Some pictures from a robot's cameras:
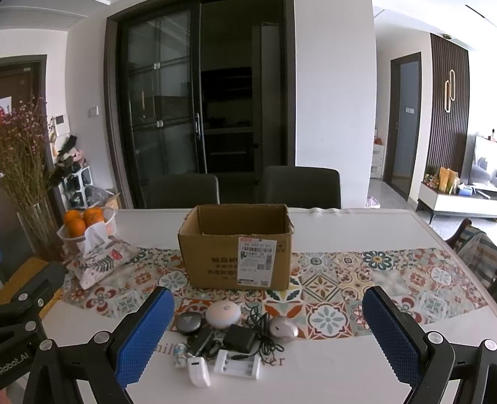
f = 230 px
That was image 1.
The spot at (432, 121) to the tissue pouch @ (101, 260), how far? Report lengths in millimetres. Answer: 3186 millimeters
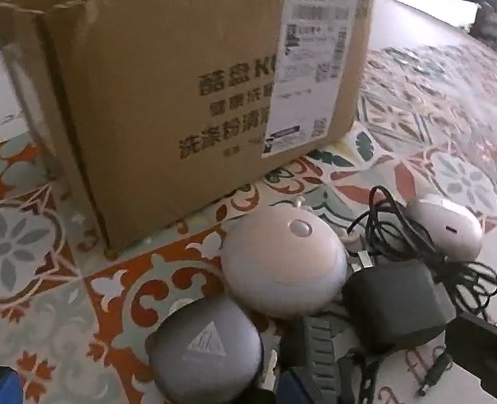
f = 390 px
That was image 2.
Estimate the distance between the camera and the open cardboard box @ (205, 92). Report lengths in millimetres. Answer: 201 millimeters
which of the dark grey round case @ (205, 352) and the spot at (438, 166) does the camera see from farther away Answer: the spot at (438, 166)
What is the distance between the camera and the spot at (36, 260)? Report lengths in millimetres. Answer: 225 millimeters
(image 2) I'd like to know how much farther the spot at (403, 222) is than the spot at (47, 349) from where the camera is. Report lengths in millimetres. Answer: 63 millimeters
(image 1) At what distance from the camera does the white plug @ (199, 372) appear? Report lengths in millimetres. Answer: 285 millimeters
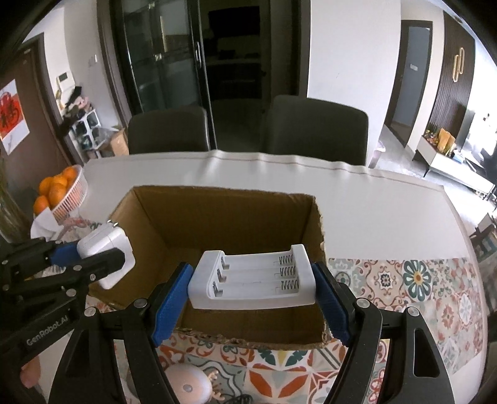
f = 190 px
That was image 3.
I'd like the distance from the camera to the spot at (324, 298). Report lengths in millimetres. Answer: 88 millimeters
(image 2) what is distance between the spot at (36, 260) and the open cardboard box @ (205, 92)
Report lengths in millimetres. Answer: 151 millimeters
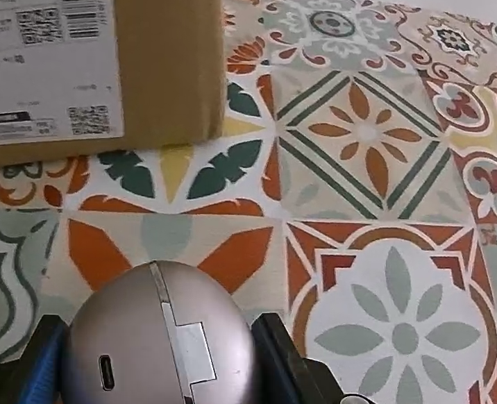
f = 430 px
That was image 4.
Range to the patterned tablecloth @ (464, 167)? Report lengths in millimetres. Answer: 198 millimeters
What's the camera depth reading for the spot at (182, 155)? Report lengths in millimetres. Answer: 192 millimeters
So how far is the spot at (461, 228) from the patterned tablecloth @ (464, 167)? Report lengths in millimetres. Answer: 38 millimeters
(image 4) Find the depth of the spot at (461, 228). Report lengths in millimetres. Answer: 177 millimeters
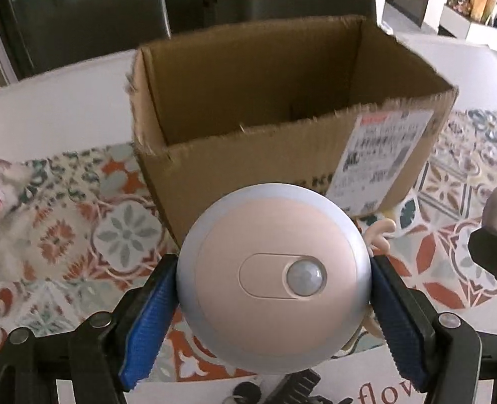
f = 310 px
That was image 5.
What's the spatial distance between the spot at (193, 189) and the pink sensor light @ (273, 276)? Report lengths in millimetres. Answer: 106 millimeters
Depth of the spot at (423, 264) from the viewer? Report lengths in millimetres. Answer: 272 millimeters
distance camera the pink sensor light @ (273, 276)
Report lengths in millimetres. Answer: 96 millimeters
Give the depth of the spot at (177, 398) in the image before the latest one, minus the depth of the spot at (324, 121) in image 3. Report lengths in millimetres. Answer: -491 millimeters
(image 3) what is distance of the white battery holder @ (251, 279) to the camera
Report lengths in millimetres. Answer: 120 millimeters
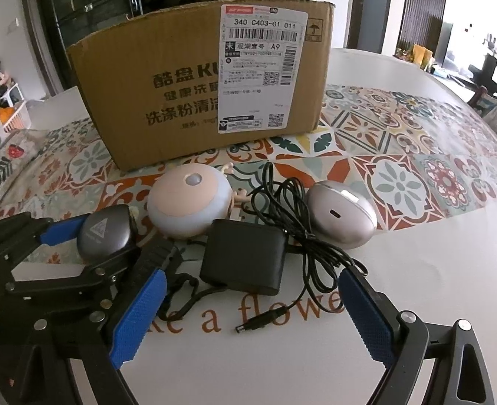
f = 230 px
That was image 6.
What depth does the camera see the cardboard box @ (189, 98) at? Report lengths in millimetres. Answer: 185 millimeters
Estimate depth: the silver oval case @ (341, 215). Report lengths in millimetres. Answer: 157 millimeters
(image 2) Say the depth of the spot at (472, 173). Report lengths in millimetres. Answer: 336 millimeters
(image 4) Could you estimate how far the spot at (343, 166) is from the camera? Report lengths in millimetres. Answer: 193 millimeters
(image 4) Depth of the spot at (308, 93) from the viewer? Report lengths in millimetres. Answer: 221 millimeters
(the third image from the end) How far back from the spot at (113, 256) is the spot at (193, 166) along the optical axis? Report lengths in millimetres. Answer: 28 millimeters
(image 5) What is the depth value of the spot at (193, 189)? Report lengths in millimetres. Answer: 188 millimeters
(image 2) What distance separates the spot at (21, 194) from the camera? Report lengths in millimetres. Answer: 268 millimeters
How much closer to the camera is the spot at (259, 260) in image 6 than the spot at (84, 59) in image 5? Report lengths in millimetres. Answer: 450 millimeters
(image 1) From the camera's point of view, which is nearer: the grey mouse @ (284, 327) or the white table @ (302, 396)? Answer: the white table
